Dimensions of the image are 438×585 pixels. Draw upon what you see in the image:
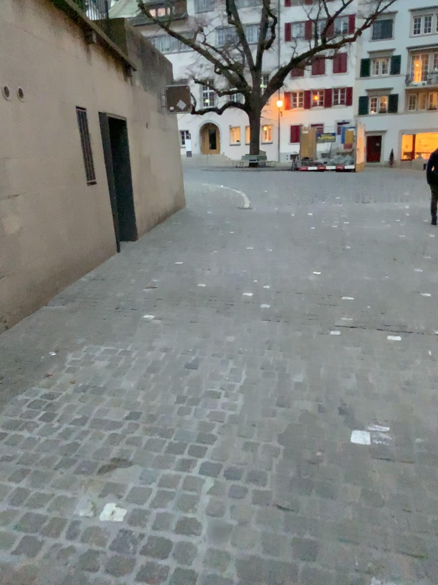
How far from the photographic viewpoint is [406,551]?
66.0 inches

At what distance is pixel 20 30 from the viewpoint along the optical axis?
436 centimetres

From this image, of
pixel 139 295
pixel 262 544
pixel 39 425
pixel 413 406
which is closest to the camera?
pixel 262 544

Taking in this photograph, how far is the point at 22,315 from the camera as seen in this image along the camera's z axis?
4078 millimetres

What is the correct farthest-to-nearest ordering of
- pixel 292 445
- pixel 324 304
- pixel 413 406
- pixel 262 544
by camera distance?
pixel 324 304 → pixel 413 406 → pixel 292 445 → pixel 262 544

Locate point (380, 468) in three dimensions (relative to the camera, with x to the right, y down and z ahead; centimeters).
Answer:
(72, 80, 212)

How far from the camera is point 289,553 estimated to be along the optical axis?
65.6 inches

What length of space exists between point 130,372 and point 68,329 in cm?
102

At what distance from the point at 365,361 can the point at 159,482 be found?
1739mm

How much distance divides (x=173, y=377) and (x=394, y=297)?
260 centimetres

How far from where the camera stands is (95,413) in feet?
8.39

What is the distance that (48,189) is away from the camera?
4684 millimetres

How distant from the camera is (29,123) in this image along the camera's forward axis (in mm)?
4387

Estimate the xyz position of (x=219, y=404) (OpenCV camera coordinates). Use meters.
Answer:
(0.01, 0.65, 2.66)

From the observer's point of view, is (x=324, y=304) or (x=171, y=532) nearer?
(x=171, y=532)

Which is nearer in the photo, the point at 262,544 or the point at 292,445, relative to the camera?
the point at 262,544

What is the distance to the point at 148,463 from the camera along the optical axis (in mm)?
2137

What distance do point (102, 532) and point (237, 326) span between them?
2.26 m

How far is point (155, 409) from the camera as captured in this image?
2.61m

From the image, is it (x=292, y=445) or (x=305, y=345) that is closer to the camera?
(x=292, y=445)

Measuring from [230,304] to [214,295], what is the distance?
1.04ft

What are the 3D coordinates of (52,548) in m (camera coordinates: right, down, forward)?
(-0.58, 0.92, 1.68)

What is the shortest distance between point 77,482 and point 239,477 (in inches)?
26.8
